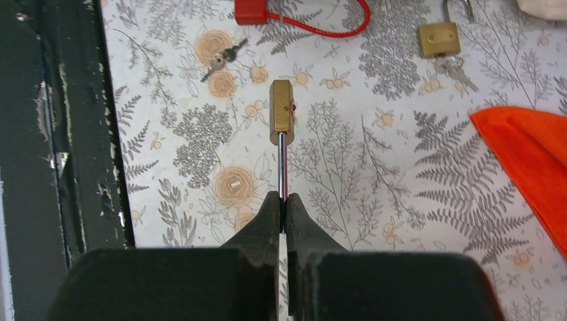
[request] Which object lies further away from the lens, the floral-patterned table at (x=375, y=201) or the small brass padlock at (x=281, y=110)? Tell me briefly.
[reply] The floral-patterned table is further away.
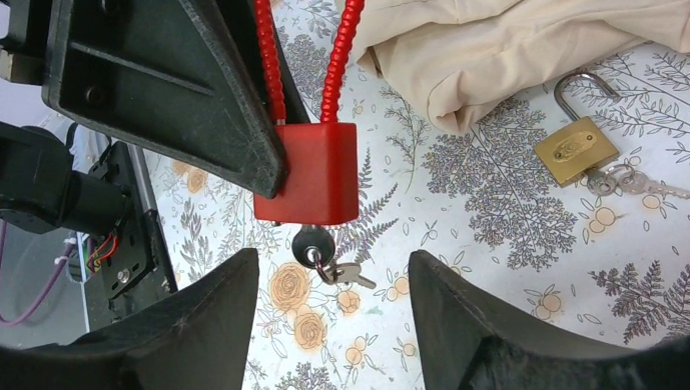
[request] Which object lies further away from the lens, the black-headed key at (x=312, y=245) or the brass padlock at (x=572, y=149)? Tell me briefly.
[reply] The brass padlock is further away.
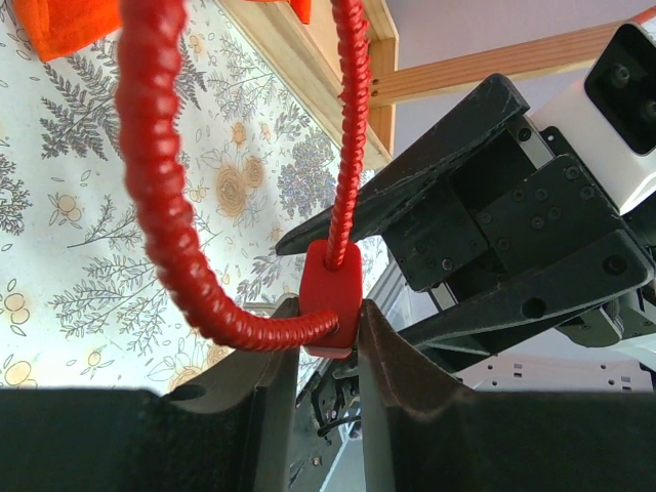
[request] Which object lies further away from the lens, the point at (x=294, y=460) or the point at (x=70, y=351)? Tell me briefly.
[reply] The point at (x=294, y=460) is further away.
